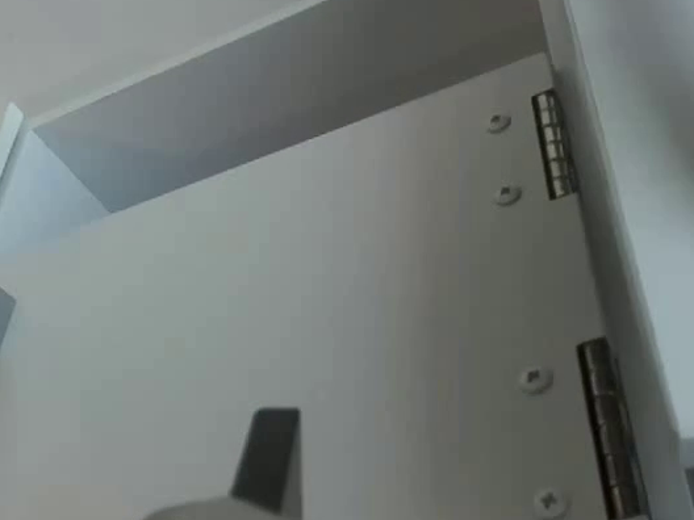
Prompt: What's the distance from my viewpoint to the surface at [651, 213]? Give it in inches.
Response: 7.2

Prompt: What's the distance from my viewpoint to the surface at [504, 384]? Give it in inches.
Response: 8.8

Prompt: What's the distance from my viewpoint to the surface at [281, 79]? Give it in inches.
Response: 16.8

